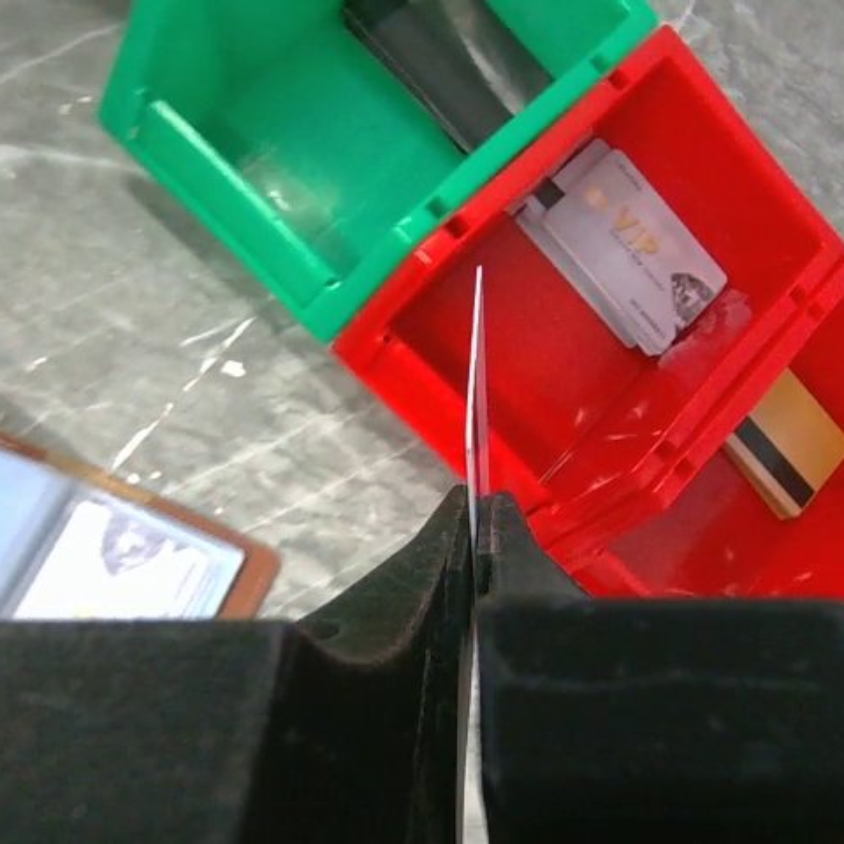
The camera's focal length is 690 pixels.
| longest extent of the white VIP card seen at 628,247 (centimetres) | 8.7 |
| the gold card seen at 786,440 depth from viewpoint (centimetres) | 35.3 |
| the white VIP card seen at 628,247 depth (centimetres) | 33.1 |
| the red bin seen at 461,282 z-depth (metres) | 0.320 |
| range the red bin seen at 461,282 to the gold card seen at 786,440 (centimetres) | 18.3 |
